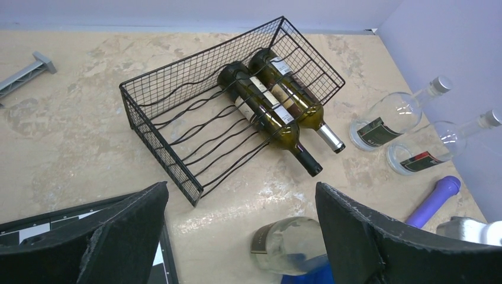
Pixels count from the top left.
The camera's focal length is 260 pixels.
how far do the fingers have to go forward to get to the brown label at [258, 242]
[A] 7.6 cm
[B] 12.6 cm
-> A
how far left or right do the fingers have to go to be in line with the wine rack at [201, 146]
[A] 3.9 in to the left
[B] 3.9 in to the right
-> A
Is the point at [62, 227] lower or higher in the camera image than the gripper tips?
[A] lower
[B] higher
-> A
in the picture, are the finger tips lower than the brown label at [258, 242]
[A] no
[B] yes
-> A
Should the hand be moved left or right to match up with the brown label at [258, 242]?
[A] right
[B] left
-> A
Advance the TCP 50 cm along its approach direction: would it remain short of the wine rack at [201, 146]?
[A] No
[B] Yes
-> A
